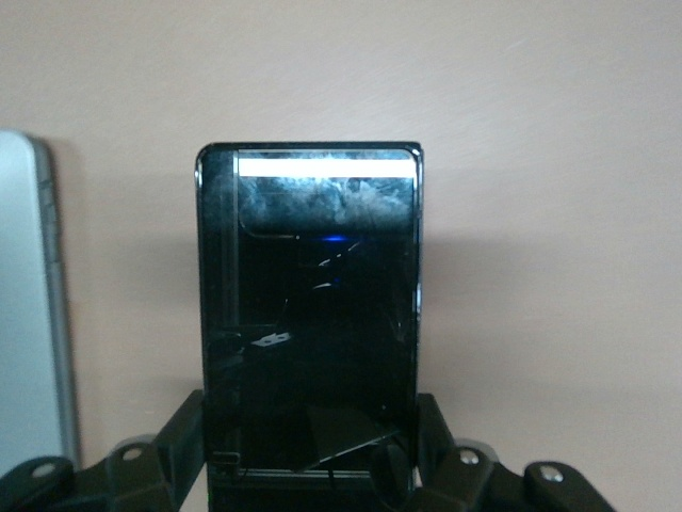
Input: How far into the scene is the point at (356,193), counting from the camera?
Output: 11.9 centimeters, roughly.
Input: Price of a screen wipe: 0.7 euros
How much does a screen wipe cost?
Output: 0.7 euros
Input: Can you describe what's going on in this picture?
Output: A dark, glossy, phone-like device stands upright between two black gripper fingers, with reflections and smudges across its front. Part of a silvery-grey device with rounded corners shows at the left edge. Behind them is a plain, pale beige surface with soft shadows.
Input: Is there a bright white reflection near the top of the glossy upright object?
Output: Yes, a bright white band runs across its upper part.
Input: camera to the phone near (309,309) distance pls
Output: Somewhere near 12.5 centimeters.
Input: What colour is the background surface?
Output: It is a pale, pinkish beige.
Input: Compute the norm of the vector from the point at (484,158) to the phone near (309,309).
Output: It's about 9.0 centimeters.
